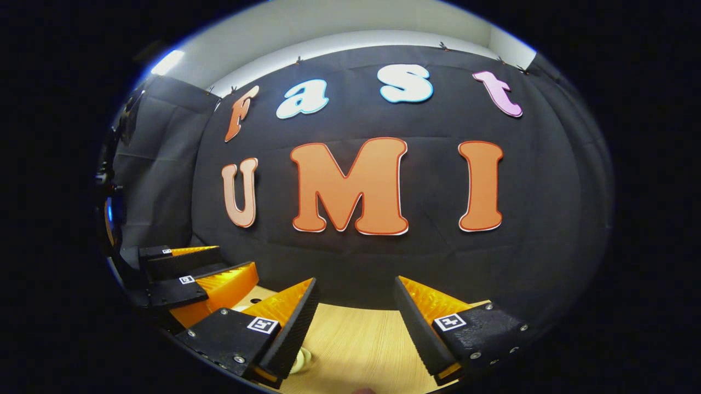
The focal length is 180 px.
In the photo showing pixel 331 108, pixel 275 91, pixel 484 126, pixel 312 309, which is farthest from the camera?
pixel 275 91

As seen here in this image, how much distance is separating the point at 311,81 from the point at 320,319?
3.281ft

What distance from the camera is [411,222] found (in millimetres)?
439

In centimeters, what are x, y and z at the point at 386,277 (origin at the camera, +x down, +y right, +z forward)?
(25.6, 10.4, 47.3)

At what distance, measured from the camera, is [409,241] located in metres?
0.443

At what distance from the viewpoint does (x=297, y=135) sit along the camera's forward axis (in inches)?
20.54

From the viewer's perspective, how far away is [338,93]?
48.9 cm

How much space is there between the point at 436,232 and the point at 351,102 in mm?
509

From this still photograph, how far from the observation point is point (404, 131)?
0.435m

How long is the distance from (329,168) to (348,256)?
292mm

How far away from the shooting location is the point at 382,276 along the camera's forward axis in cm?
47.6

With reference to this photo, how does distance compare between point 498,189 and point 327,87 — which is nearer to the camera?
point 498,189

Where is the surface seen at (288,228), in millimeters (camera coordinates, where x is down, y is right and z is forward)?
(96, -204, 532)

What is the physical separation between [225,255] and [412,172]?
85.5 centimetres

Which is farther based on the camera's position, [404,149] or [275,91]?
[275,91]

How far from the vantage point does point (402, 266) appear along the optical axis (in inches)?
17.94

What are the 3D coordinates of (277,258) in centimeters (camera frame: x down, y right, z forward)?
(22.7, -26.4, 55.9)

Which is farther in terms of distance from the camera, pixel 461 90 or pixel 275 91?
pixel 275 91

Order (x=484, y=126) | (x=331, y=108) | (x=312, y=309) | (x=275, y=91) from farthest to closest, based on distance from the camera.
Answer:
(x=275, y=91) → (x=331, y=108) → (x=484, y=126) → (x=312, y=309)

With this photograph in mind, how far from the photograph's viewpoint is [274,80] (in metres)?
0.581

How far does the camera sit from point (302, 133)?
1.698 feet

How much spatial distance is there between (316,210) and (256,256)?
35.4cm

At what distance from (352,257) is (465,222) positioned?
339 millimetres
